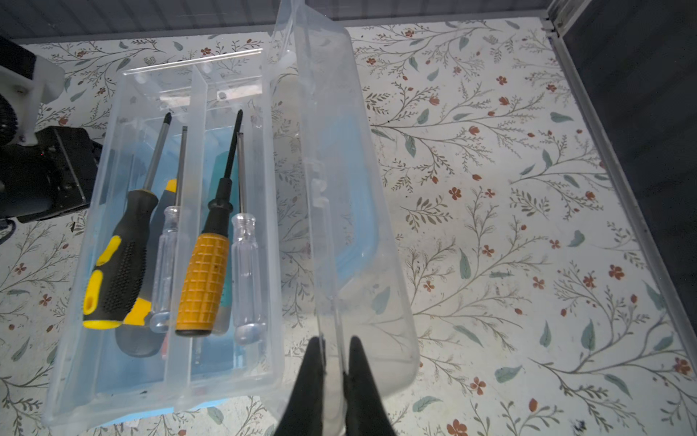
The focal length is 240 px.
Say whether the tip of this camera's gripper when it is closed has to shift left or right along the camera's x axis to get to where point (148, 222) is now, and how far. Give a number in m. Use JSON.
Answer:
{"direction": "left", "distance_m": 0.128}

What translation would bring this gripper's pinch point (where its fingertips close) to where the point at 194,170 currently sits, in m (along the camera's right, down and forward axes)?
(-0.107, -0.081, 0.092)

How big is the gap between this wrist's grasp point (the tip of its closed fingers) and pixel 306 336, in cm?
20.7

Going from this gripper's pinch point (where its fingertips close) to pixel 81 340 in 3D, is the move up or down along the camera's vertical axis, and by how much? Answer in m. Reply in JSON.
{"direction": "down", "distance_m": 0.023}

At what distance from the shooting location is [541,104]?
1.232 ft

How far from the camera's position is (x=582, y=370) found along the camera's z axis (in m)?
0.259

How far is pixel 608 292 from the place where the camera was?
0.283 m

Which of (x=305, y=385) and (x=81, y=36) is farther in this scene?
(x=81, y=36)

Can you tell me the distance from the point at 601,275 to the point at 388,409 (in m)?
0.290

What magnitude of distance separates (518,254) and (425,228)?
11.5cm

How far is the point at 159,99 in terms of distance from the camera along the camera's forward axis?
226mm

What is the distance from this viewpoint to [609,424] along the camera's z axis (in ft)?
0.796

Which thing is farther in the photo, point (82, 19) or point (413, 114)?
point (82, 19)

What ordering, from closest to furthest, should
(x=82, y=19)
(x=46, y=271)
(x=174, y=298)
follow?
(x=174, y=298) < (x=46, y=271) < (x=82, y=19)

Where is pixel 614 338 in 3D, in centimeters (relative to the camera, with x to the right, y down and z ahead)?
(30.5, 12.9, 26.7)

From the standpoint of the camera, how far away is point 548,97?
1.246ft

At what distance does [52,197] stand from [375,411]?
0.310 m

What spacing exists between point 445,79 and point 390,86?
91 millimetres

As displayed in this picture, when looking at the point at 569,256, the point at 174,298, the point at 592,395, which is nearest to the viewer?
the point at 174,298

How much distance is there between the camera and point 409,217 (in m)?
0.324

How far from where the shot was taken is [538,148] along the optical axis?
0.350 m

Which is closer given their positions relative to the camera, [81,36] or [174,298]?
[174,298]

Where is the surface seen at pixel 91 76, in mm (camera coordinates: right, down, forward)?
(-438, -229, 436)

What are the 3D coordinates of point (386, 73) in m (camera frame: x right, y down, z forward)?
(0.085, -0.219, 0.410)

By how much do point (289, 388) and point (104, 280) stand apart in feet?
0.675

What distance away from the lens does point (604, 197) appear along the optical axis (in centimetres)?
32.2

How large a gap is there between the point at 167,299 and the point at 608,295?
44.1cm
